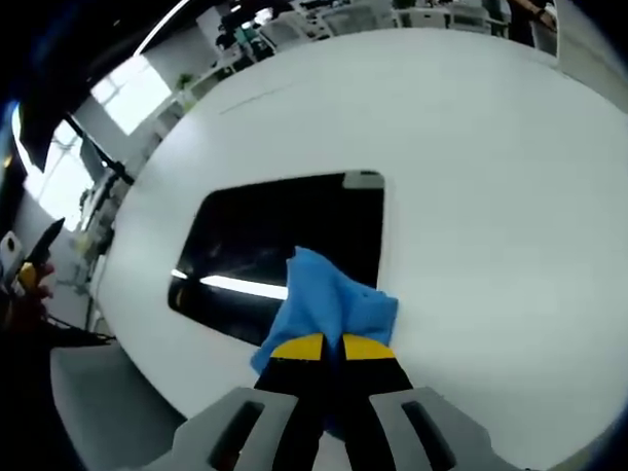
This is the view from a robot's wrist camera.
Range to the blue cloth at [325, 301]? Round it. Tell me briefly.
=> The distance between the lens and the blue cloth at [325, 301] is 12 cm.
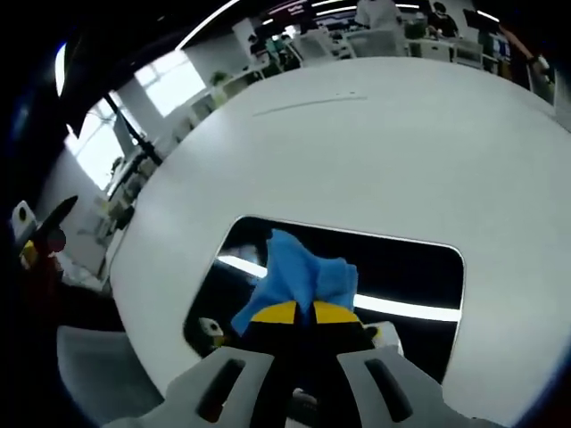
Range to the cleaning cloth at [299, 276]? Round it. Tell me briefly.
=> The distance between the lens and the cleaning cloth at [299, 276] is 11 cm.
